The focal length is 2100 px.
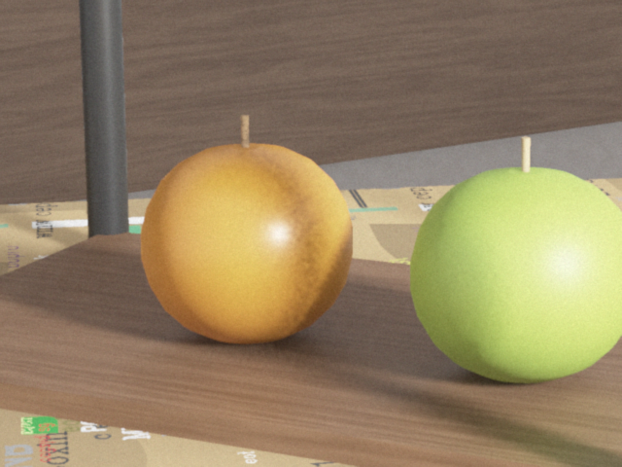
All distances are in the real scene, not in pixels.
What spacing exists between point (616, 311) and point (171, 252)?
139mm

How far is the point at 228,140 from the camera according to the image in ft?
15.306

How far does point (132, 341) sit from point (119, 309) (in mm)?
37

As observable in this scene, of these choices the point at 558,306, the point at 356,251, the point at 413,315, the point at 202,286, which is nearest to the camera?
the point at 558,306

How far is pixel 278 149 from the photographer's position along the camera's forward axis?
0.672 m

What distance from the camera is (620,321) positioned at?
62.0 cm

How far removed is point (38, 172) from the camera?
4432 mm

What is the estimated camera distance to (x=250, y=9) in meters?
4.627

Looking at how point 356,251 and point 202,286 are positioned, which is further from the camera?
point 356,251

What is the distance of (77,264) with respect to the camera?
0.778 meters

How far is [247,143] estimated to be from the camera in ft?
2.197

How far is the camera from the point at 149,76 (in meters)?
4.527

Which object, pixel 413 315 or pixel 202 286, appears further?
pixel 413 315

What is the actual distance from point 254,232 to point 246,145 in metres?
0.037

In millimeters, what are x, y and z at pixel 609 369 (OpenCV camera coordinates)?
(92, 42, 648)

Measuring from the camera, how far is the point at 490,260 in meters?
0.605

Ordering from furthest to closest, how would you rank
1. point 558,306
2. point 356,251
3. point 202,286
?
point 356,251, point 202,286, point 558,306

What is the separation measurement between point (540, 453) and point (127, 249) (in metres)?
0.265

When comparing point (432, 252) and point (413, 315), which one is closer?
point (432, 252)

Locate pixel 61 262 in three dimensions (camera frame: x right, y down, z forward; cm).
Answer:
(-9.3, 1.1, 78.1)

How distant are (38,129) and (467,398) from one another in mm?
3849

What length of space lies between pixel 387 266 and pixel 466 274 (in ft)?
0.534

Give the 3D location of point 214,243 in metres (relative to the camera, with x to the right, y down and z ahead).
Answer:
(-0.030, 0.003, 0.646)
